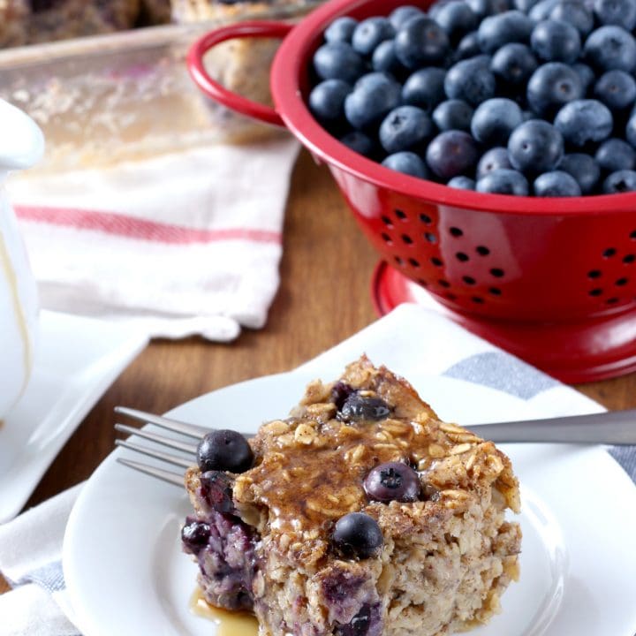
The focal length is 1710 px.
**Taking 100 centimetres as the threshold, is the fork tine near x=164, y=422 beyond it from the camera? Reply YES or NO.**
NO.

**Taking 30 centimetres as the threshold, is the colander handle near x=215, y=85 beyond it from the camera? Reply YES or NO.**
YES.

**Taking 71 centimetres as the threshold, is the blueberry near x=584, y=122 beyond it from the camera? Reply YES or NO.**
NO.

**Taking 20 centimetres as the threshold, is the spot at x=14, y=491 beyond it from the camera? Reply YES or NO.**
YES.

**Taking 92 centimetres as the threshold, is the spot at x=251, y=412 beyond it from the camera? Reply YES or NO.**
NO.

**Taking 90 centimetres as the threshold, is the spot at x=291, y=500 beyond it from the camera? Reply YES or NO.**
NO.

